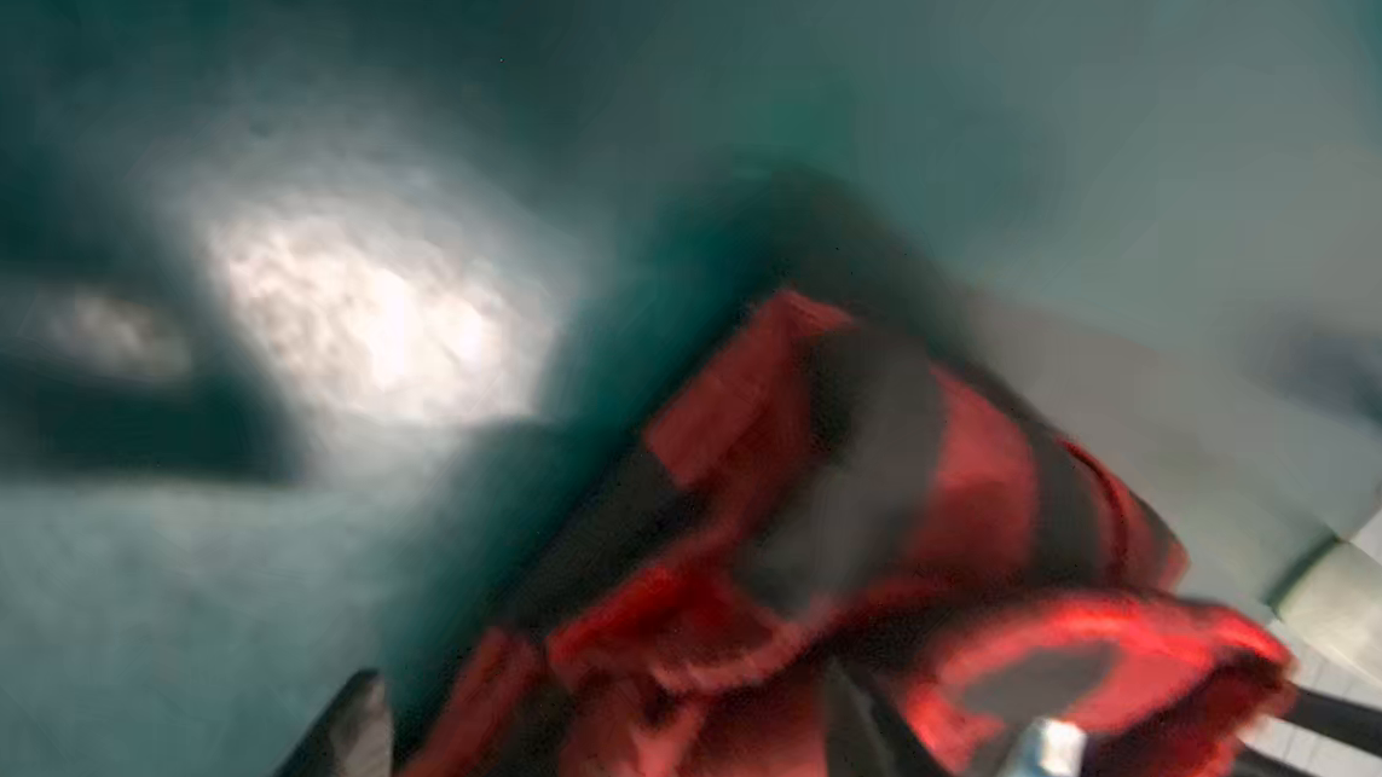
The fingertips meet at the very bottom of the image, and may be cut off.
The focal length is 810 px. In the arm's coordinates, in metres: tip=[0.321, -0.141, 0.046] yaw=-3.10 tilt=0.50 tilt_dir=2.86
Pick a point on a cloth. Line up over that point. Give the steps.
Cloth: at (838, 506)
Spot straight below the gripper: (490, 506)
Offset right in the picture ≈ 0.040 m
Offset up in the picture ≈ 0.006 m
Picture right, in the arm's axes = (cos(yaw), sin(yaw)) = (cos(-3.10), sin(-3.10)) = (-0.999, -0.042)
Picture up, in the arm's axes = (-sin(yaw), cos(yaw)) = (0.042, -0.999)
Move = offset right × picture right + offset up × picture up = 0.040 × (-0.999, -0.042) + 0.006 × (0.042, -0.999) = (-0.040, -0.008) m
Target = tip + move = (0.321, -0.141) + (-0.040, -0.008) = (0.281, -0.149) m
Distance to move = √((-0.040)² + (-0.008)²) = 0.041 m
Lined up before the move (within 0.02 m)? 0.041 ≥ 0.02, so no
